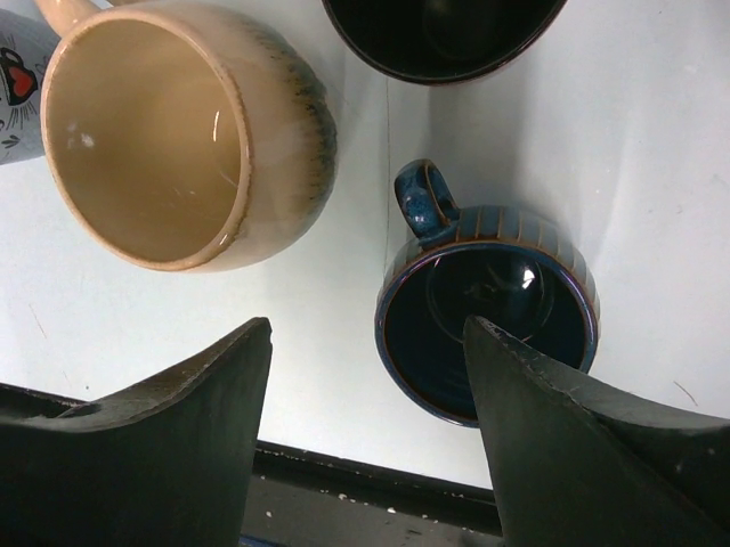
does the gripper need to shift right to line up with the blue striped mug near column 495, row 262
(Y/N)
Y
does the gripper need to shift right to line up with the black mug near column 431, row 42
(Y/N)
Y
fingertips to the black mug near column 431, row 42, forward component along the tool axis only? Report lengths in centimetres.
That'd be 11 centimetres.
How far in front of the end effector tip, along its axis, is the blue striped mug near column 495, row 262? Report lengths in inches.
It's 2 inches.
